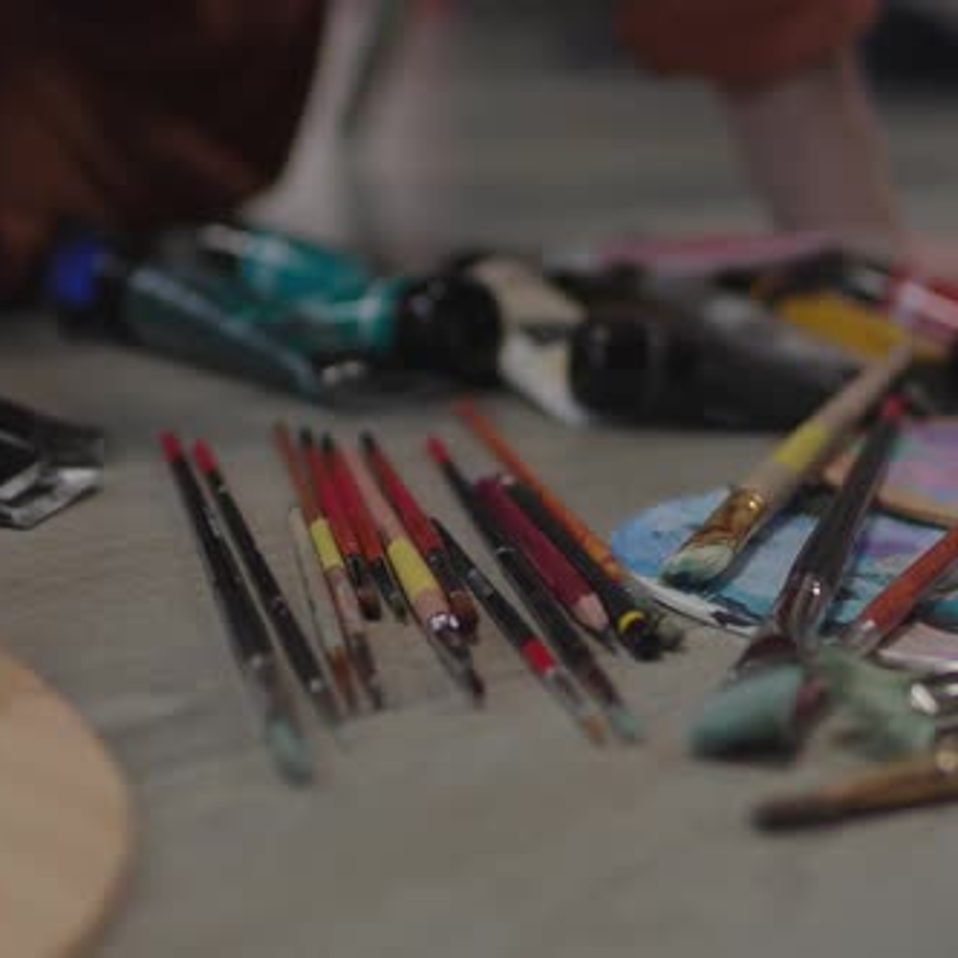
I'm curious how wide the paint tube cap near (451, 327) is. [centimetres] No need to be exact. 4
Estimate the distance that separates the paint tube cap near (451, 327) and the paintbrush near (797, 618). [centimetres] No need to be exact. 28
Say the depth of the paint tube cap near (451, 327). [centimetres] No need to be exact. 98
